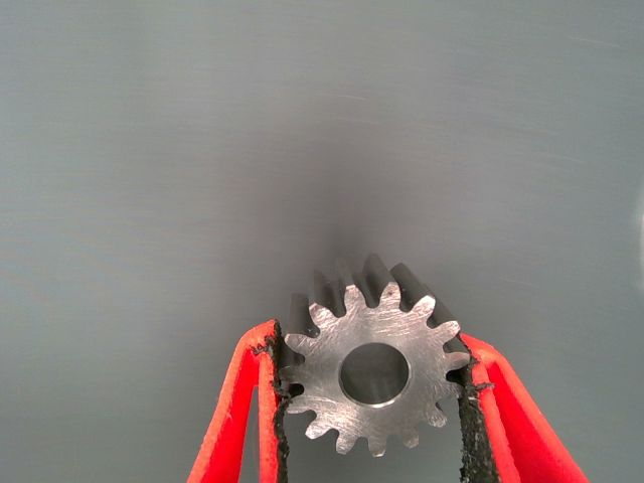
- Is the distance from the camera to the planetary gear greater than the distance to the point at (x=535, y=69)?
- Nope.
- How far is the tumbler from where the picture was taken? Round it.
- The camera can't see the tumbler from here.
